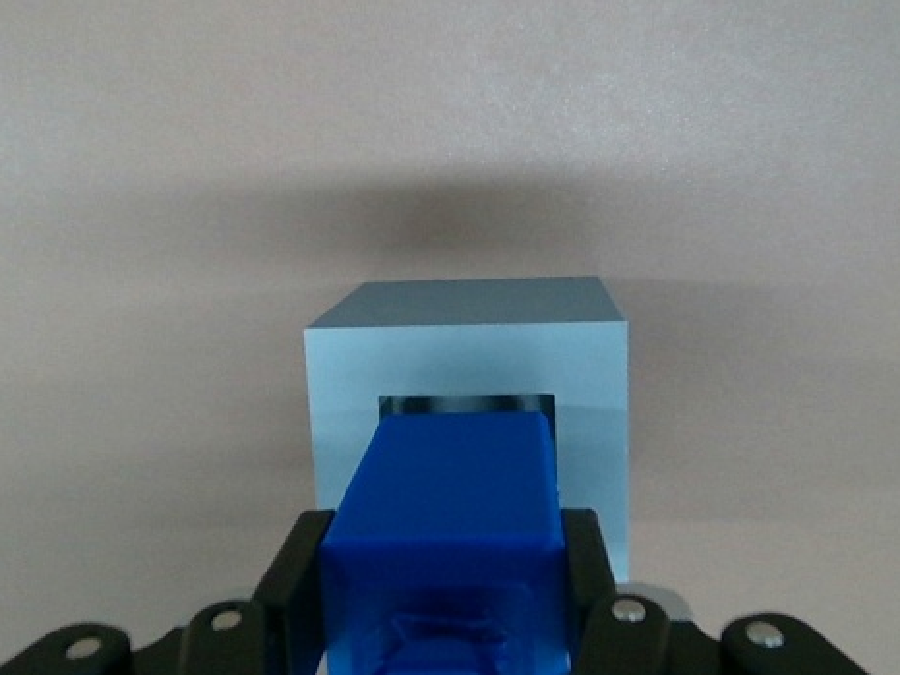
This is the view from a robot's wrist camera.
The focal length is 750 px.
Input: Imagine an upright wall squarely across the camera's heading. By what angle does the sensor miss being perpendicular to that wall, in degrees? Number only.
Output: 15
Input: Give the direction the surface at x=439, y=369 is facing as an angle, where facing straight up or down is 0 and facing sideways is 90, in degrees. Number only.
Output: 3
